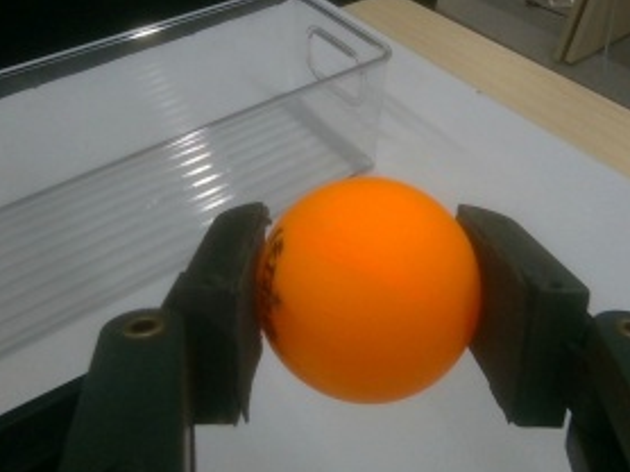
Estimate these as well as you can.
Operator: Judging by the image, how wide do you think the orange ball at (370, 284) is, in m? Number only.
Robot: 0.036
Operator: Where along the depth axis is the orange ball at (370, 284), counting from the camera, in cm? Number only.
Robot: 7.4
